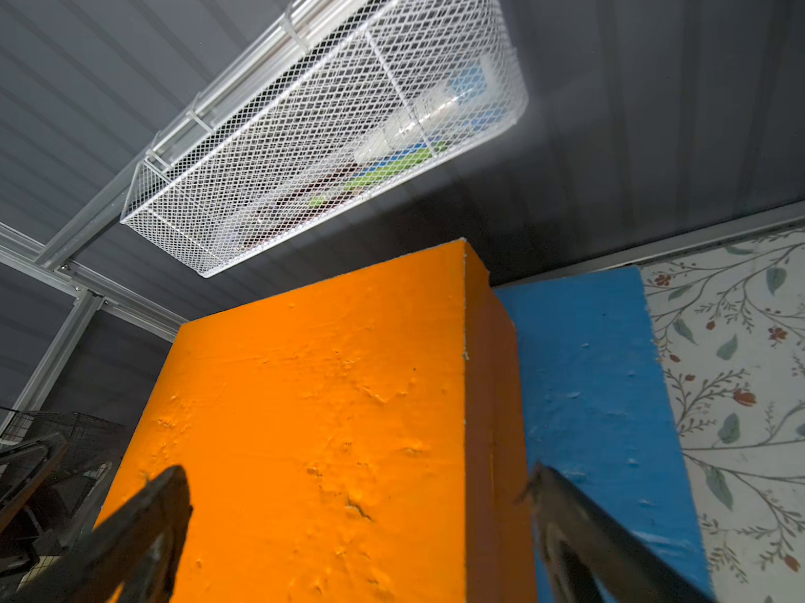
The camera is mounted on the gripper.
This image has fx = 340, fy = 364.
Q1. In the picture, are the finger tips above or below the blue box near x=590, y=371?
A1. In the picture, the finger tips are below the blue box near x=590, y=371.

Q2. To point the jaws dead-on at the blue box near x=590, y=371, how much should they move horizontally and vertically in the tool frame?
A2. The gripper should go 15.4cm to the right and 6.5cm down.

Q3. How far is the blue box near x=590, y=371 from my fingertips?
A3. Looks like 21.0cm.

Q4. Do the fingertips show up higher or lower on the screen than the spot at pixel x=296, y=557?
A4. The fingertips are higher in the photo.

